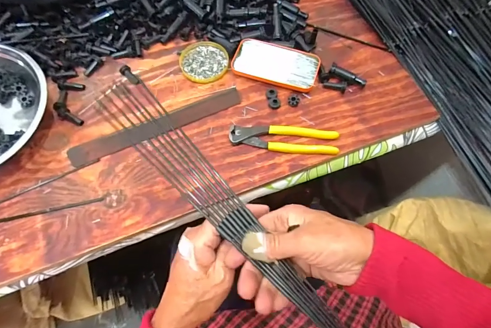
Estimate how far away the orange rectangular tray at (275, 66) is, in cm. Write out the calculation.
Opposite edges: (234, 53), (317, 75)
Actual size across the line of sight ≈ 14.7 cm
Size in the image = √((317 - 234)² + (75 - 53)²) = 86 px
Focal length ≈ 300 px
Depth = focal length · actual size / size in the image = 300 · 14.7 / 86 = 51.3 cm
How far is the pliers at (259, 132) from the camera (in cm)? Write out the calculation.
Opposite edges: (229, 139), (339, 149)
Actual size across the line of sight ≈ 17.1 cm
Size in the image = √((339 - 229)² + (149 - 139)²) = 110 px
Depth = focal length · actual size / size in the image = 300 · 17.1 / 110 = 46.6 cm
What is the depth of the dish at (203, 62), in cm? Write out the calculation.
Opposite edges: (178, 62), (229, 62)
Actual size across the line of sight ≈ 8.9 cm
Size in the image = 229 - 178 = 51 px
Depth = focal length · actual size / size in the image = 300 · 8.9 / 51 = 52.4 cm
